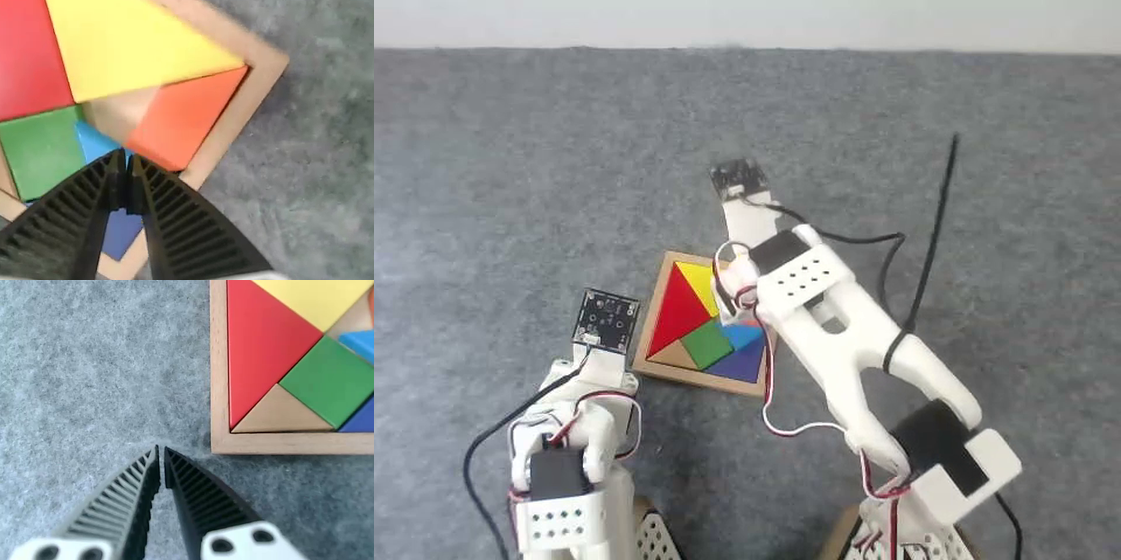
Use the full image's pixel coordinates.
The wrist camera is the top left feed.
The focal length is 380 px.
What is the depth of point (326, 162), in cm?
16.0
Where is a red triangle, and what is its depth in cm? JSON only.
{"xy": [5, 61], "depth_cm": 14.9}
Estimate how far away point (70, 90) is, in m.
0.151
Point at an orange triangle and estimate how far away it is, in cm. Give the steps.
Pixel: (179, 120)
Opposite edges: (159, 88), (213, 124)
Size in pixels = sqrt((213 - 159)^2 + (124 - 88)^2) = 65 px
Actual size: about 2.6 cm
Depth = focal length * actual size / size in pixels = 380 * 2.6 / 65 = 15.2 cm
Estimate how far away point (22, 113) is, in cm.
15.4
